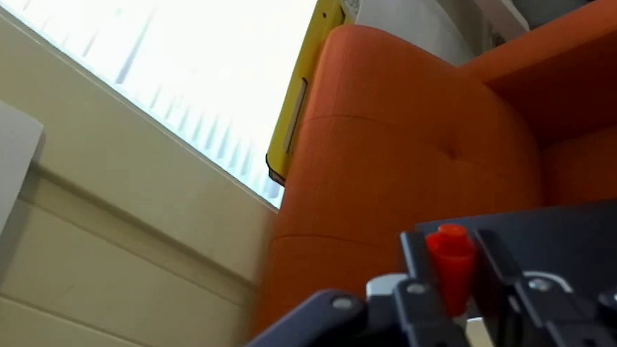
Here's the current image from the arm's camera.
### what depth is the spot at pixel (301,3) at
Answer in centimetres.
85.1 cm.

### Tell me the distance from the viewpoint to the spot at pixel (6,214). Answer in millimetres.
It's roughly 442 mm from the lens.

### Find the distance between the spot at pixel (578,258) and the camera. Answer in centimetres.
About 36.2 cm from the camera.

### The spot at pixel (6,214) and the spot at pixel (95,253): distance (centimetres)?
It comes to 9.5 cm.

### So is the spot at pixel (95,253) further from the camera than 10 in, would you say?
Yes

